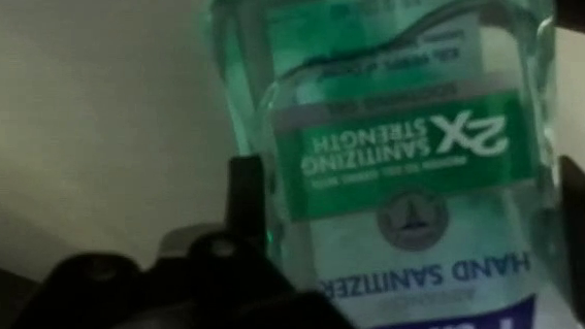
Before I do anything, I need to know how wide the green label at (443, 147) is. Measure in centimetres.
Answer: about 1.5 cm
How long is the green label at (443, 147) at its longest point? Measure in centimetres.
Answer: about 4.8 cm
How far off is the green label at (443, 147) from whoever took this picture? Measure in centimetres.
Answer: about 14.5 cm
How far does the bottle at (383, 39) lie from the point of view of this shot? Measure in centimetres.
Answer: about 14.6 cm
